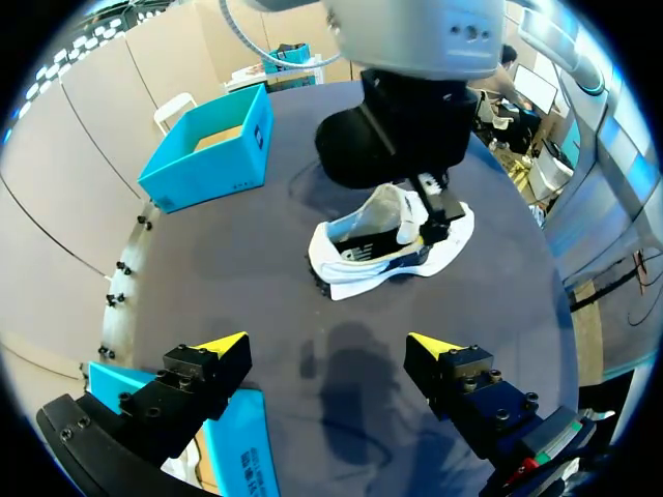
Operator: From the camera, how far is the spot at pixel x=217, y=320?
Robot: That's 12.9 inches.
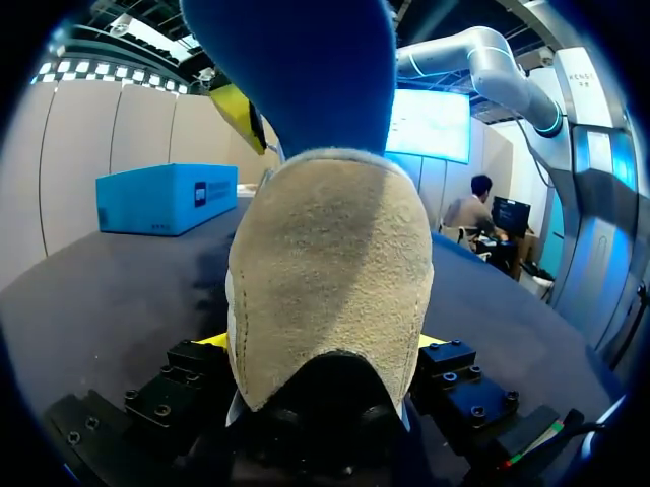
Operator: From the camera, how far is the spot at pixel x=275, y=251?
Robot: That's 2.7 inches.
